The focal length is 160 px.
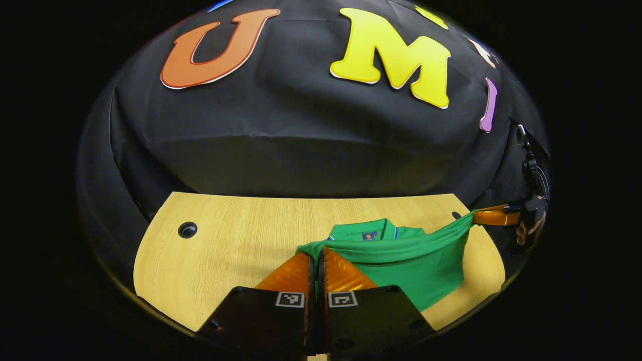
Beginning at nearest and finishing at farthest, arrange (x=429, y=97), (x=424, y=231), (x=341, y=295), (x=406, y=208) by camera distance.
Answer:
1. (x=341, y=295)
2. (x=429, y=97)
3. (x=424, y=231)
4. (x=406, y=208)

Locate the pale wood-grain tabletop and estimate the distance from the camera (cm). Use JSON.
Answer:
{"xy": [235, 235], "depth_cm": 28.6}

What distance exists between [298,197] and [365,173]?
0.636 ft

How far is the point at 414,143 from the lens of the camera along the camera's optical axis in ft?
1.161

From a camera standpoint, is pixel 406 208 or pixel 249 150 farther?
pixel 406 208

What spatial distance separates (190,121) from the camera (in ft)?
0.800

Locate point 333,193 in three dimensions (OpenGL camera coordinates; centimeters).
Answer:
(4.0, -2.9, -43.7)

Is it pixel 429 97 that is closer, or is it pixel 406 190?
pixel 429 97

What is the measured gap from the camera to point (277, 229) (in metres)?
0.321

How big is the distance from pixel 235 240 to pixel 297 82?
37.5 centimetres

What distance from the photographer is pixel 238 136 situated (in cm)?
29.4

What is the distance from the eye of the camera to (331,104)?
28.2 centimetres

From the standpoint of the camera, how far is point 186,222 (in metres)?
0.274

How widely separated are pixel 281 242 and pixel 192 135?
33.7 centimetres

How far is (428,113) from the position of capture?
29.9 cm

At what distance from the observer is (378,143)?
346mm

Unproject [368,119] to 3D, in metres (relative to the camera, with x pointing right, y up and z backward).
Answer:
(0.105, 0.157, -0.306)

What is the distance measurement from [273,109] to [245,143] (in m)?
0.101
